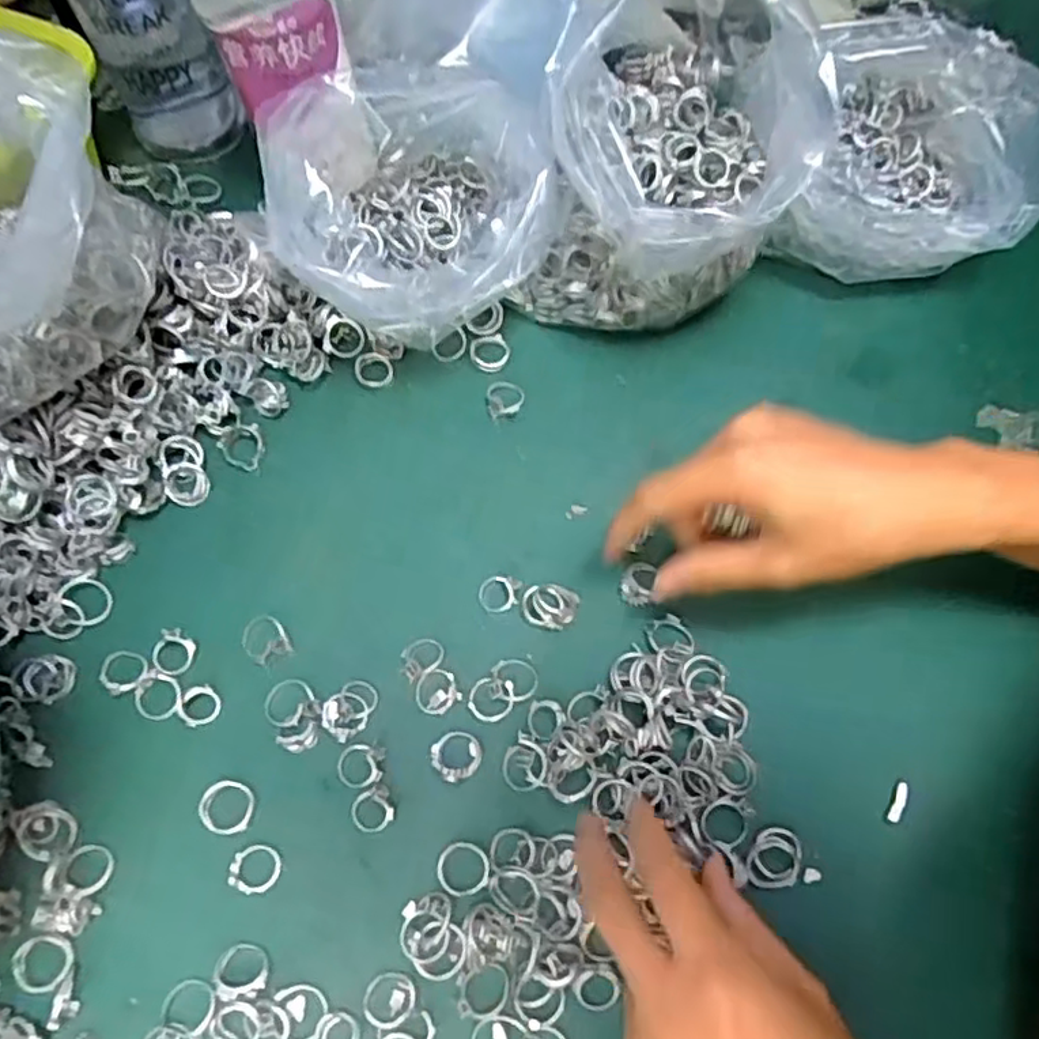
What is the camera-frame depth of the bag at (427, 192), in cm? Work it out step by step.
Opposite edges: (264, 207), (559, 207)
Actual size across the view ≈ 15.6 cm
Apparent size = 559 − 264 = 295 px
Focal length ≈ 800 px
Depth = focal length × actual size ÷ apparent size = 800 × 15.6 ÷ 295 = 42.3 cm
